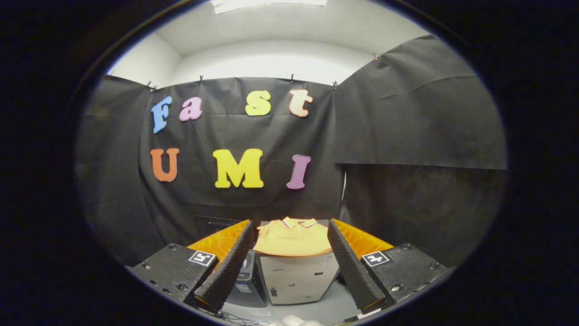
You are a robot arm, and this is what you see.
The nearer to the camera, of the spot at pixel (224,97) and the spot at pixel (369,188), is the spot at pixel (369,188).
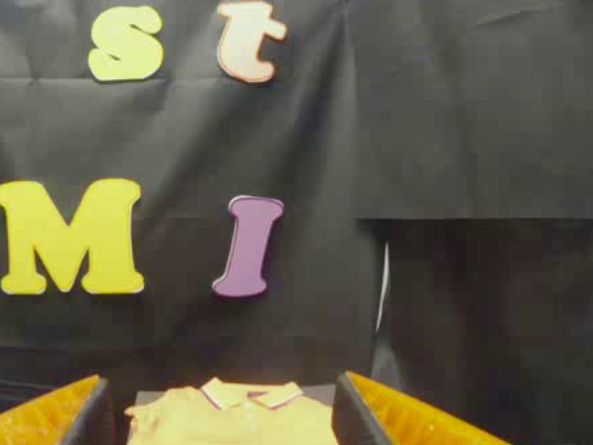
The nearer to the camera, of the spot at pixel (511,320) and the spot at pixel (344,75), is the spot at pixel (511,320).
